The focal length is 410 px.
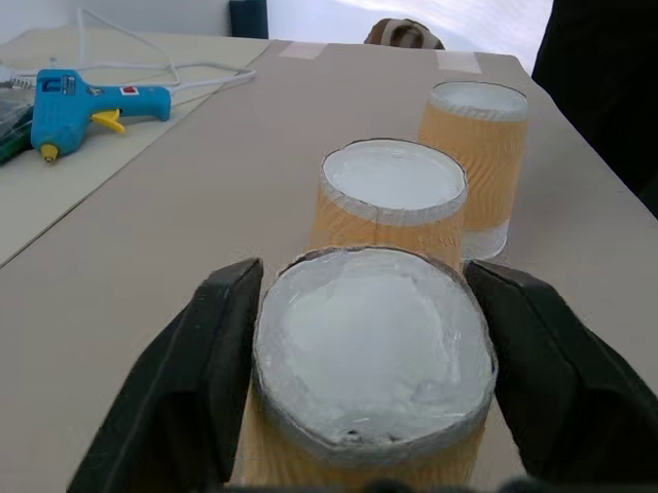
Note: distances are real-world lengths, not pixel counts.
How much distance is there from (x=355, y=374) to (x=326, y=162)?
9.3 centimetres

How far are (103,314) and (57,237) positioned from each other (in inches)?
3.25

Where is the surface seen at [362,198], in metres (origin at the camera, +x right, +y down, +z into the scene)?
(0.011, -0.015, 0.128)

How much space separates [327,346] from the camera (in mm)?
72

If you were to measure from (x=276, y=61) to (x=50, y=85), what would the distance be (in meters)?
0.310

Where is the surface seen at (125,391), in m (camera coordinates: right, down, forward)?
(-0.031, 0.022, 0.062)

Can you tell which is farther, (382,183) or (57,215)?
(57,215)

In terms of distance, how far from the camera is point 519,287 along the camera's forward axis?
77mm

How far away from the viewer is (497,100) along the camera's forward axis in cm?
20.3

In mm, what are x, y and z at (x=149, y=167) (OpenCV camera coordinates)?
(-139, -61, 316)

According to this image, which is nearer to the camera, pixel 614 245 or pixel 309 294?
pixel 309 294

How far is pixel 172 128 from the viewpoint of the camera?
37.8cm

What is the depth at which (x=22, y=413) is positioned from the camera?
0.498 ft

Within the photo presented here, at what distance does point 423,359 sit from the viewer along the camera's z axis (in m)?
0.070

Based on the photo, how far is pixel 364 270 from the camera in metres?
0.089

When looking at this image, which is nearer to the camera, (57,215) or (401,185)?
(401,185)

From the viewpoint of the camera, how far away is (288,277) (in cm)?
8.6

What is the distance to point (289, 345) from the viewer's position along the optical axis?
0.238 feet

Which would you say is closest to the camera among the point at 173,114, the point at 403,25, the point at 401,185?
the point at 401,185

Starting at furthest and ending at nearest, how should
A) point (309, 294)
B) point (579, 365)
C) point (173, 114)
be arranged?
point (173, 114)
point (309, 294)
point (579, 365)

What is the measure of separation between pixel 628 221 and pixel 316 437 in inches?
11.81

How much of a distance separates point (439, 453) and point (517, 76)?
24.73 inches

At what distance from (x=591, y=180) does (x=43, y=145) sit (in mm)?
429
